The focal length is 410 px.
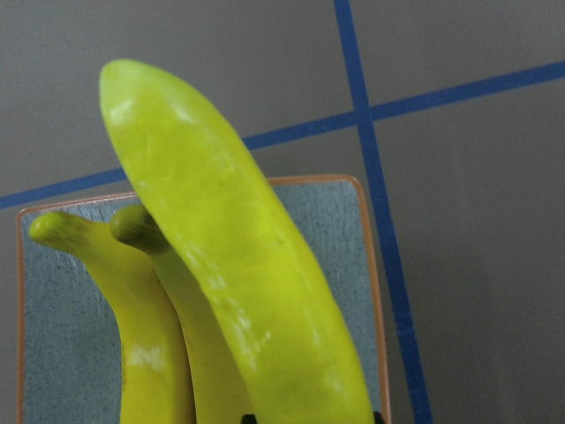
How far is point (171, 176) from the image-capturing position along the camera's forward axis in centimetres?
12.1

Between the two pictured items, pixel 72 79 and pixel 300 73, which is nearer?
pixel 300 73

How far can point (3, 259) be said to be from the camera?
0.33 m

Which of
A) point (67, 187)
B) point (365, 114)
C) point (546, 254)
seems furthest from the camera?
point (67, 187)

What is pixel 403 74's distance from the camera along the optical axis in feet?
0.87

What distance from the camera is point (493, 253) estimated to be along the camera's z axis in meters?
0.24

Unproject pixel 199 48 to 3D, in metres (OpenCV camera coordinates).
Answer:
(-0.062, -0.123, 0.305)

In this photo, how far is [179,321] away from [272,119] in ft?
0.52

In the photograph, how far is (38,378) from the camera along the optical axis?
0.24 metres

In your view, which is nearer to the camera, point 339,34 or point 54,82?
point 339,34

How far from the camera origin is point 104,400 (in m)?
0.23

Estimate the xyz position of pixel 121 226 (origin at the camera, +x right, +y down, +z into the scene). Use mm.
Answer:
(-61, 5, 156)

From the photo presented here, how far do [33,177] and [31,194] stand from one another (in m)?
0.01

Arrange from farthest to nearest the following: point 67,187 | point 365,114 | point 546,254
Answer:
point 67,187 → point 365,114 → point 546,254

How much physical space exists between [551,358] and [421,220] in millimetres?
103

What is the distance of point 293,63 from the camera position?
28.4 cm

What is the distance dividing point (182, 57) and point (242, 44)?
0.05 m

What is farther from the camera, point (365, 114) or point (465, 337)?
point (365, 114)

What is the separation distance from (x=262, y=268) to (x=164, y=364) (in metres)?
0.10

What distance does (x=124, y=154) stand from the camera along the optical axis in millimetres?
129

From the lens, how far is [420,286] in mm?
249

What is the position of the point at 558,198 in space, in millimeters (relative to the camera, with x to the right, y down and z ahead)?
(159, -9, 235)

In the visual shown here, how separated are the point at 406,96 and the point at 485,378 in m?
0.18
